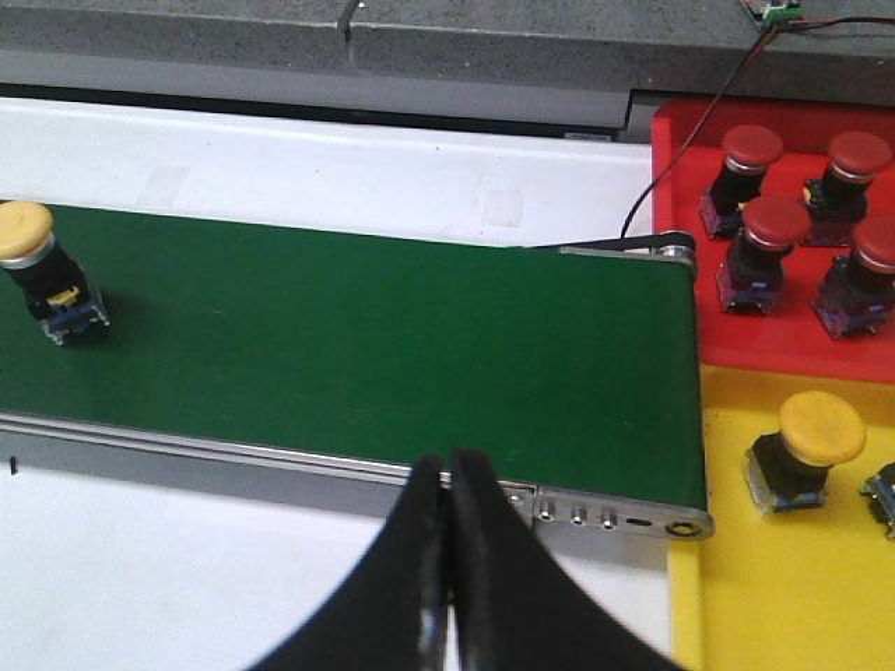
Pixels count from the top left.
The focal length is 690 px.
> Estimate the left/right move needed to align the gripper with the red tray @ 788,341. No need to be exact. Answer in a sentence.
The sideways correction needed to align the end effector with the red tray @ 788,341 is 21 cm right.
> State whether the yellow tray @ 788,590 appears left or right of the gripper. Answer in a sentence.
In the photo, the yellow tray @ 788,590 is found to the right of the gripper.
> Relative to the gripper, where exactly is the red button @ 753,146: left/right, above/below, ahead/behind? No need to be exact. Answer in a sentence.
For the jaws to reach the red button @ 753,146, they need to travel 19 cm right, 2 cm up and 36 cm forward.
> What's the distance from the claw tips to the yellow button @ 825,432? No need to be exact. Answer in a sentence.
Right now, the yellow button @ 825,432 is 27 cm from the gripper tips.
> How far are the fingers' ends from the yellow-capped button @ 25,222? No need to be exact. Answer in a sentence.
The yellow-capped button @ 25,222 sits 31 cm from the gripper's fingertips.
